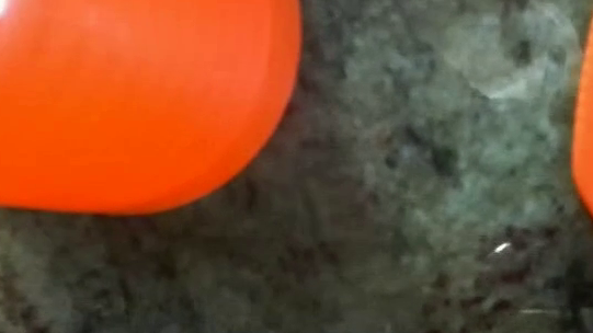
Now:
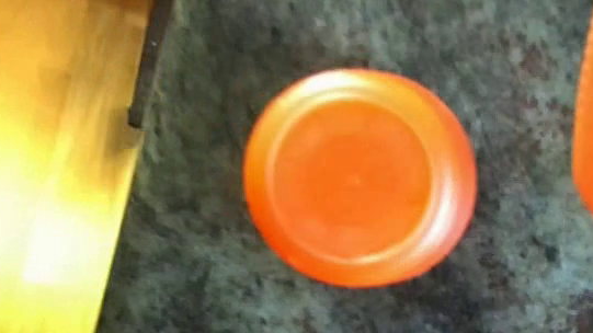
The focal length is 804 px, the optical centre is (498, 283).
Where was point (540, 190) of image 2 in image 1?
[420, 40]
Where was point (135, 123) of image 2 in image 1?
hidden
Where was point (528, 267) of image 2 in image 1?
[402, 186]
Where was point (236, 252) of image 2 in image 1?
out of view
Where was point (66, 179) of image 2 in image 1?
hidden
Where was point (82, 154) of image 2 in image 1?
hidden
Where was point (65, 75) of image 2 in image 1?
hidden
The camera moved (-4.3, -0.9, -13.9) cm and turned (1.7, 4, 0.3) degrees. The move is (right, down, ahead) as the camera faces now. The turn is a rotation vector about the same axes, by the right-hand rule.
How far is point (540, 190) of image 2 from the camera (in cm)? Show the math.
Same point in image 1: (420, 40)
Lens distortion: small
With the camera's turn undone = (420, 40) rotated by (-1.7, -4, -0.3) degrees = (363, 64)
Disparity in x = 363 - 540 = -177 px
Pixels from centre = 363 - 498 = -135 px
Depth = (focal length * move right - pixels from centre * move ahead) / disparity = (804 * (-4.3) - (-135) * (-13.9)) / (-177) = (-3457.2 - 1876.5) / (-177) = -5333.7 / (-177) = 30.1 cm
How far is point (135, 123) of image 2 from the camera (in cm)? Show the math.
Same point in image 1: hidden, so can't triangulate
Estimated depth ~ 105.8 cm
